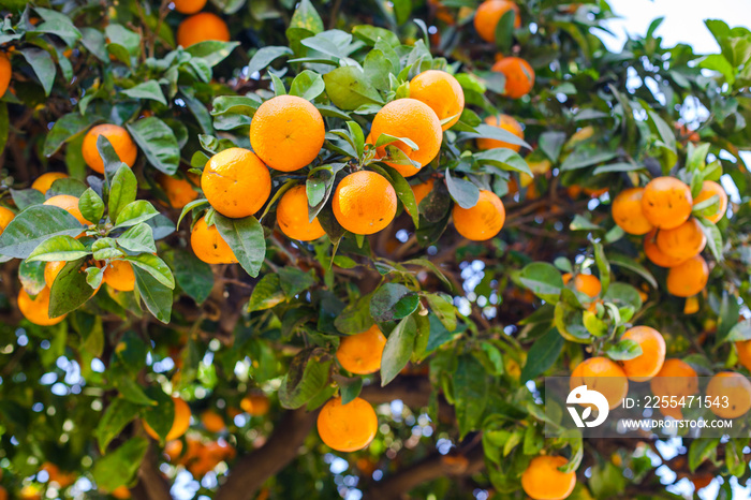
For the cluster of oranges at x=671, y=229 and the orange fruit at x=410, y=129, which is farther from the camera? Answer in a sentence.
Ranking the cluster of oranges at x=671, y=229 and the orange fruit at x=410, y=129 by depth, the farther comes out as the cluster of oranges.
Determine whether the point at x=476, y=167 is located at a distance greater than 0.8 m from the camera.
yep
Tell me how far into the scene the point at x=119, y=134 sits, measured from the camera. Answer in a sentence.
By my estimate, the point at x=119, y=134 is 0.983 m from the camera.
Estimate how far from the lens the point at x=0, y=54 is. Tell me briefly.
The depth of the point at x=0, y=54 is 0.978 m.
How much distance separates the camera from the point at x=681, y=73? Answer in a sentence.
From the viewpoint of this photo, the point at x=681, y=73 is 1.269 m away.
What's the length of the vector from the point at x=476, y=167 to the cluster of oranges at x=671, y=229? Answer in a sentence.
Measured in 3D, the distance from the point at x=476, y=167 to the cluster of oranges at x=671, y=229 is 0.313 m.
